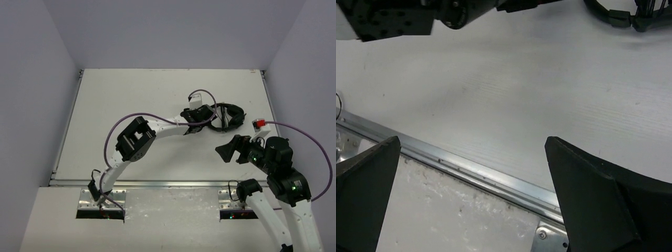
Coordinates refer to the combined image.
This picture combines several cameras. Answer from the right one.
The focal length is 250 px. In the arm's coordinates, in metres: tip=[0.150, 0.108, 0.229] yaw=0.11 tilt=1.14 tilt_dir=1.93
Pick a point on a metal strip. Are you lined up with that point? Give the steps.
Metal strip: pixel (478, 172)
Where the gripper would land if lowered straight down: (552, 153)
Offset right in the picture ≈ -0.121 m
Offset up in the picture ≈ -0.027 m
Picture right, in the arm's axes = (cos(yaw), sin(yaw)) = (cos(0.11), sin(0.11)) = (0.994, 0.110)
Picture up, in the arm's axes = (-sin(yaw), cos(yaw)) = (-0.110, 0.994)
Move = offset right × picture right + offset up × picture up = -0.121 × (0.994, 0.110) + (-0.027) × (-0.110, 0.994) = (-0.117, -0.040) m
New position = tip + move = (0.150, 0.108) + (-0.117, -0.040) = (0.033, 0.068) m
Distance to move = √((-0.117)² + (-0.040)²) = 0.124 m
Lined up (within 0.02 m)? 0.124 ≥ 0.02, so no
